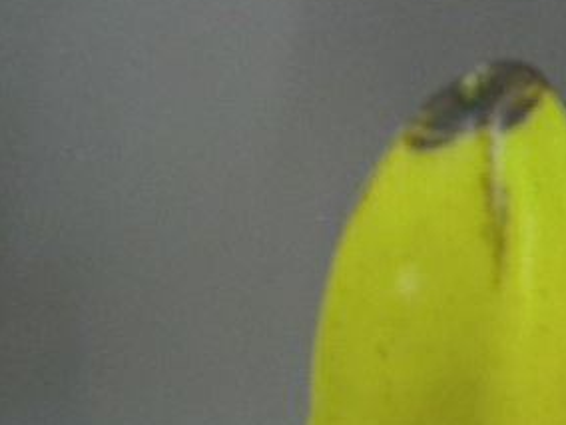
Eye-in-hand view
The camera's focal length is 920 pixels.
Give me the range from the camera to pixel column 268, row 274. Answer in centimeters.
39.4 cm
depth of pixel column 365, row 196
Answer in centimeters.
12.9 cm
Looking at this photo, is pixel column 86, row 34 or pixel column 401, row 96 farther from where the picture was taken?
pixel column 86, row 34
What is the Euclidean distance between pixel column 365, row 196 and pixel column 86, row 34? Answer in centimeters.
34.0 cm
